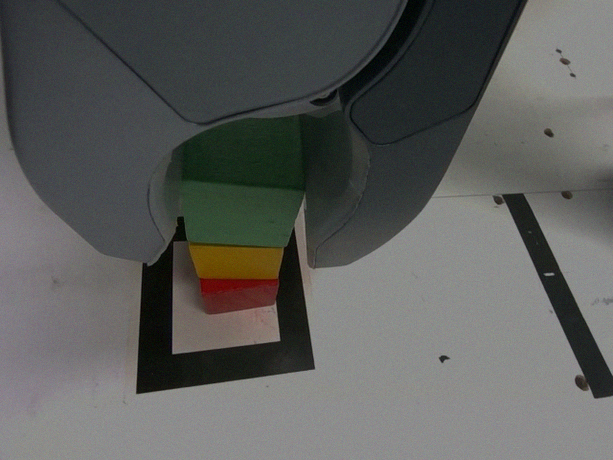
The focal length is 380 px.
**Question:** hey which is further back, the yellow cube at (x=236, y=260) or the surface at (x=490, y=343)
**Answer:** surface at (x=490, y=343)

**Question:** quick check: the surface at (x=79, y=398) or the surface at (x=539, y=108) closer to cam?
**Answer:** surface at (x=79, y=398)

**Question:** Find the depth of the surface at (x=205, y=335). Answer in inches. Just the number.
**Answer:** 8.5

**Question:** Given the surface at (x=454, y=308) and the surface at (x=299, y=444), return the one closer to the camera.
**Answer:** surface at (x=299, y=444)

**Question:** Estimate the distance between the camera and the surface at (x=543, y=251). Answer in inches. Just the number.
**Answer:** 10.8

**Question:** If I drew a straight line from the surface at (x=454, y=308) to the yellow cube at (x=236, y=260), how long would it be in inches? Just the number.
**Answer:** 6.0

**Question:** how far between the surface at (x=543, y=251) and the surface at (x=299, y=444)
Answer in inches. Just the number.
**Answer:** 8.6

